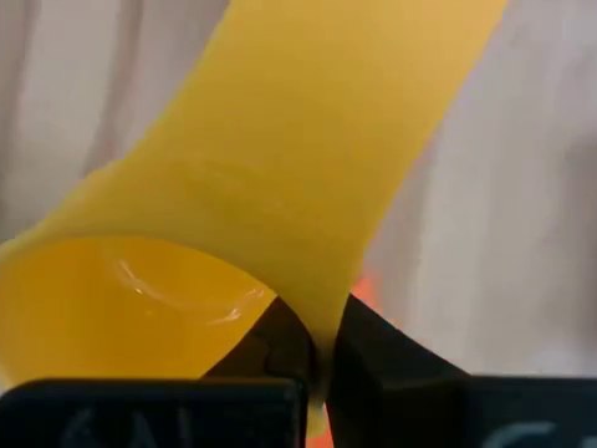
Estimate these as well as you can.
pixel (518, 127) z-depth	28.1 cm
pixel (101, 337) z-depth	11.8 cm
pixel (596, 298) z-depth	30.4 cm
